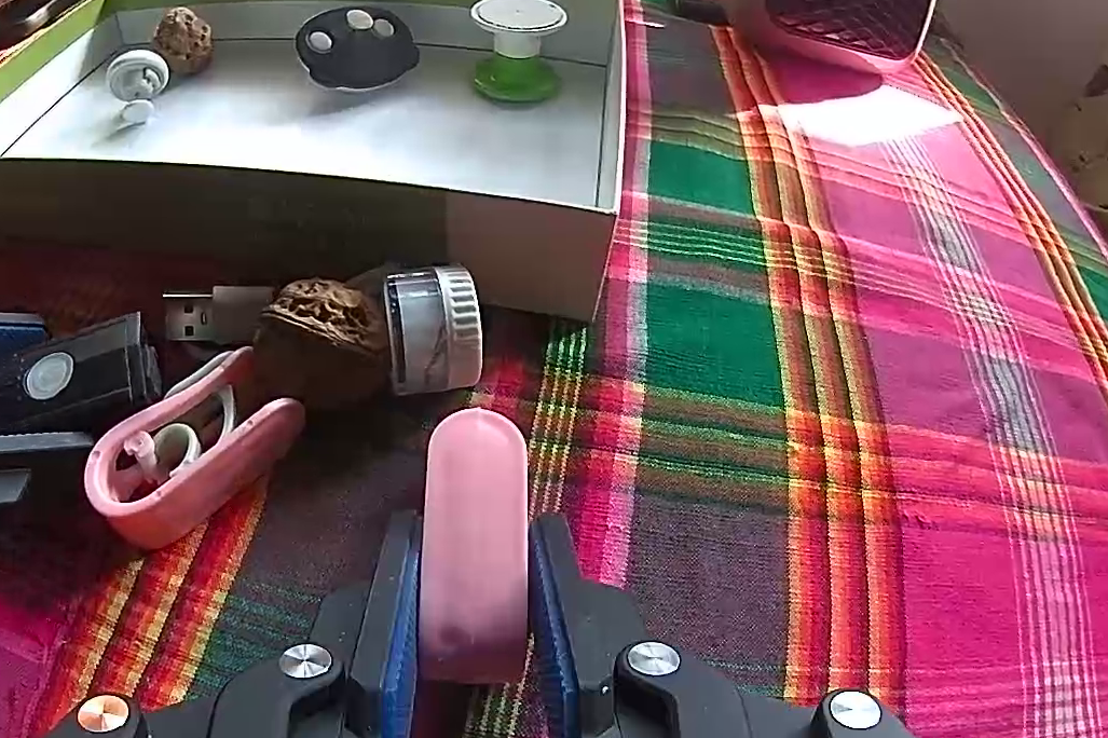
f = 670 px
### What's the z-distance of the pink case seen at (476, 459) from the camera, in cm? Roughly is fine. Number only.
11

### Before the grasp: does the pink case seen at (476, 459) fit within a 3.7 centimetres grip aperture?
yep

